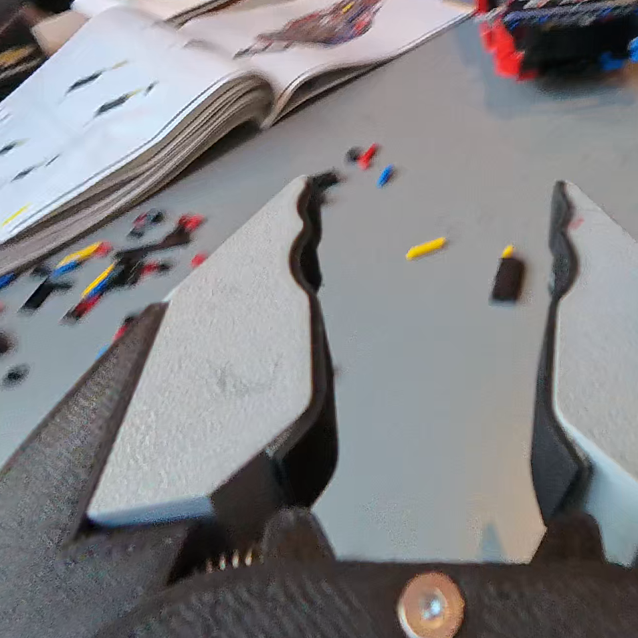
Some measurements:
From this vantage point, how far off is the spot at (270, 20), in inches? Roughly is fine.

The depth is 21 in.

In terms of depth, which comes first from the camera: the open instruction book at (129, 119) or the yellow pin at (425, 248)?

The yellow pin is closer.

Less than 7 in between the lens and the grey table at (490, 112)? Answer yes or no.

no

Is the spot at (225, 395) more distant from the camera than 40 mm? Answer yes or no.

yes

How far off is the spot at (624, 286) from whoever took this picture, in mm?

The depth is 86 mm.

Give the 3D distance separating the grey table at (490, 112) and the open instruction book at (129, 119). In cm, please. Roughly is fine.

It comes to 28 cm.

